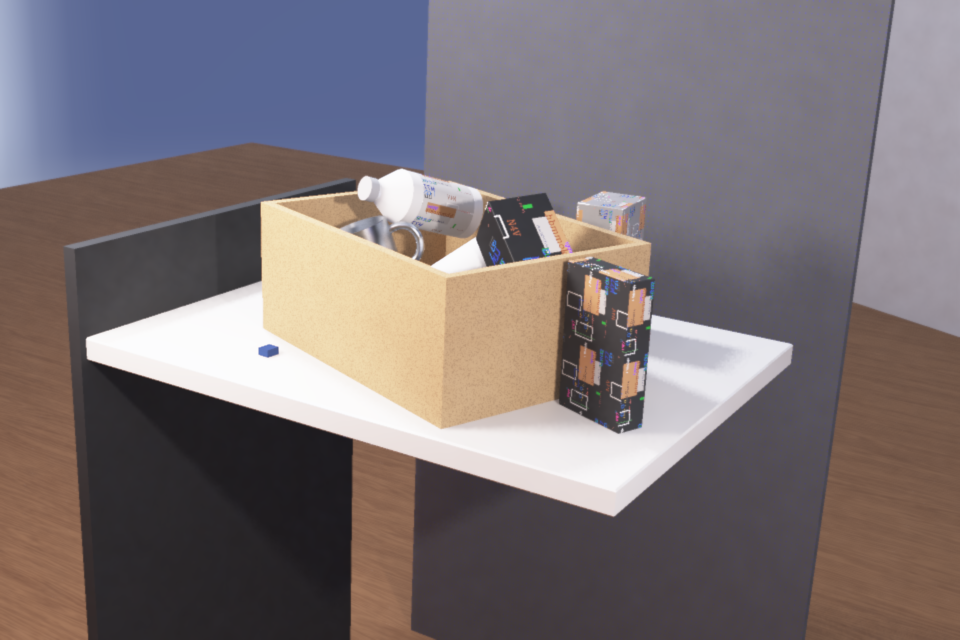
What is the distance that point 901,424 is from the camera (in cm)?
364.4

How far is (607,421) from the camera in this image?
1348mm

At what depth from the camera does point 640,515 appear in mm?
2131

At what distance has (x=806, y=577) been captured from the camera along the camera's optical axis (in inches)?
78.56

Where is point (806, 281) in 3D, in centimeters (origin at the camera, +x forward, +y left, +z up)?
(187.6, -49.6, 5.9)

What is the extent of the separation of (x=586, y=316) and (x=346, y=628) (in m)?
1.104

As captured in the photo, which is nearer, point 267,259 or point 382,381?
point 382,381

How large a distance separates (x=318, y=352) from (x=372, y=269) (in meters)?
0.179

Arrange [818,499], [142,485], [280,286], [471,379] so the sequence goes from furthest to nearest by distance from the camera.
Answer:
[818,499]
[142,485]
[280,286]
[471,379]

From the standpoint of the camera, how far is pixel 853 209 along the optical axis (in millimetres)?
1812

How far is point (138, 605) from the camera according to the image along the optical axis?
1.743 meters

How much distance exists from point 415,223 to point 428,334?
293mm

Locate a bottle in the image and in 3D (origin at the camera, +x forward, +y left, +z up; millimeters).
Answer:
[425,202], at (1561, 69, 149)

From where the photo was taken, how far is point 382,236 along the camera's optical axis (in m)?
1.542

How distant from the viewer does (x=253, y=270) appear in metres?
1.815

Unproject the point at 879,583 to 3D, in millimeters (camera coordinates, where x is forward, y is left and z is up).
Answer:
(2738, -887, -585)

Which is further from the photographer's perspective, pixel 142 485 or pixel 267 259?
pixel 142 485

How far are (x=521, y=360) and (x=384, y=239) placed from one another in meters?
0.278
